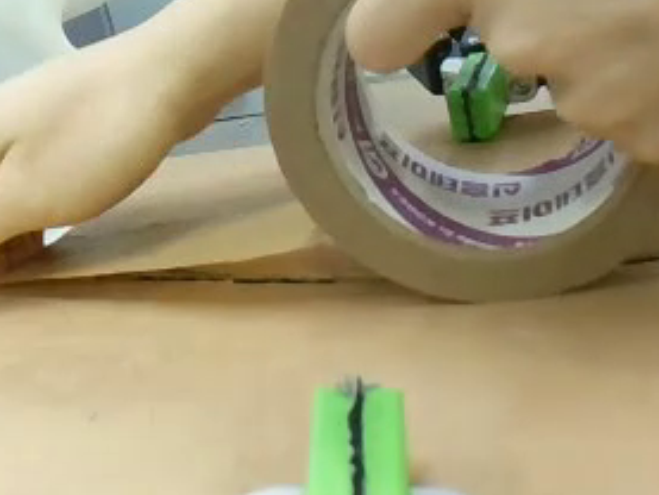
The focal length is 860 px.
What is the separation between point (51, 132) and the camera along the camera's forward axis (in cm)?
27.5

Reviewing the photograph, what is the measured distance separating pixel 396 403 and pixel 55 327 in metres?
0.153

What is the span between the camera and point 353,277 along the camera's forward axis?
0.820 ft

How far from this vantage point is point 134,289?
275 millimetres

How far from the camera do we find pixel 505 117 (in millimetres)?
343

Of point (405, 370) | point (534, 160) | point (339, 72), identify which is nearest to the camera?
point (405, 370)

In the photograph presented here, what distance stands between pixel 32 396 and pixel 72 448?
0.111 ft

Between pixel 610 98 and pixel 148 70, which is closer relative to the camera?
pixel 610 98

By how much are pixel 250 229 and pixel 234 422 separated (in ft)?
0.339

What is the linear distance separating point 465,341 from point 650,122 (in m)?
0.069

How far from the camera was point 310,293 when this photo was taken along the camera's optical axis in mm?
244

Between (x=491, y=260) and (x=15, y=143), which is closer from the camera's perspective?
(x=491, y=260)

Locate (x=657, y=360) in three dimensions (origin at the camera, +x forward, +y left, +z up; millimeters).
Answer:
(177, -72, -25)

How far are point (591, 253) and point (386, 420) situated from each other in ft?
0.318

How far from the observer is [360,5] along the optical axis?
0.655 ft

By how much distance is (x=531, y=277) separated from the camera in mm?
215

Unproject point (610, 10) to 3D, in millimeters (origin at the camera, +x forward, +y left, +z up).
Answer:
(160, -57, 47)

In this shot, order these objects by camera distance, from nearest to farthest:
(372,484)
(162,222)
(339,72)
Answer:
(372,484) < (339,72) < (162,222)

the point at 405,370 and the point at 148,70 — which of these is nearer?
the point at 405,370

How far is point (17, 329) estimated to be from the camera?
10.36 inches

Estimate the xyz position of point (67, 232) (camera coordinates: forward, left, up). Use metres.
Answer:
(0.335, 0.106, 0.006)

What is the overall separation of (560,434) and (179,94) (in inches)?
6.82

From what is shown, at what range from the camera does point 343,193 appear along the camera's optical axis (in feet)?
0.727
